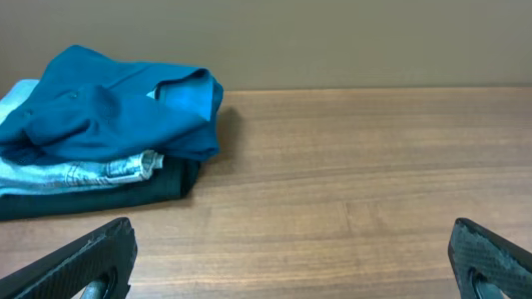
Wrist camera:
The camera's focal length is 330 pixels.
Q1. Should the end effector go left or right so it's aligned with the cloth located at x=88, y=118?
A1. left

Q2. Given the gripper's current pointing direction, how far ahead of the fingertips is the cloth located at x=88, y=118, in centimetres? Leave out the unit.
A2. 26.0

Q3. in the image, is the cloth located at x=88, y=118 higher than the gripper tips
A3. yes

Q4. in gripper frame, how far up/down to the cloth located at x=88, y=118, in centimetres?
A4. down by 8.8

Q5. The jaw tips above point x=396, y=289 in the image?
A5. yes

